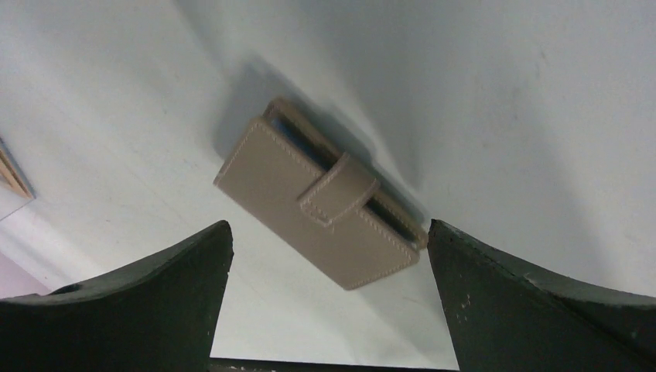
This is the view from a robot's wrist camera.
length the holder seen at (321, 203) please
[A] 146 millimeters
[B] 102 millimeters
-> B
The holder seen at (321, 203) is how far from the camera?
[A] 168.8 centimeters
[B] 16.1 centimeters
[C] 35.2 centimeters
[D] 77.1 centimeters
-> B
